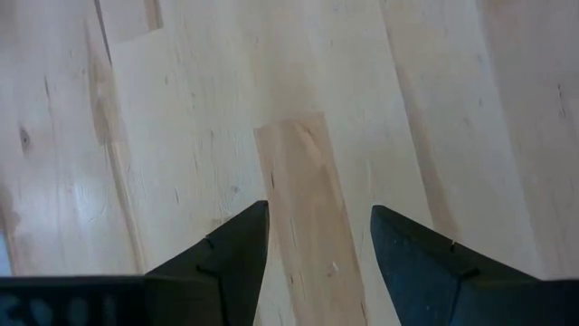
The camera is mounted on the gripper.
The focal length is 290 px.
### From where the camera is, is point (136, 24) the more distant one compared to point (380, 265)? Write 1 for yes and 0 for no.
1

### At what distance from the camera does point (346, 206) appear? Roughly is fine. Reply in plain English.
The distance between the lens and point (346, 206) is 17 cm.

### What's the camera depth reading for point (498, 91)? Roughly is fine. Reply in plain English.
The z-distance from the camera to point (498, 91) is 15 cm.

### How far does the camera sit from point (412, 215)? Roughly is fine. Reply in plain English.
The estimated depth of point (412, 215) from the camera is 16 cm.

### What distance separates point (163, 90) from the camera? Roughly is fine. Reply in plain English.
As far as I can tell, point (163, 90) is 19 cm from the camera.

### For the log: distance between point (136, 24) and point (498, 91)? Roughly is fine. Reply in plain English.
Point (498, 91) lies at a distance from point (136, 24) of about 22 cm.

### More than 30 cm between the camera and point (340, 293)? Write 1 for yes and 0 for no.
0

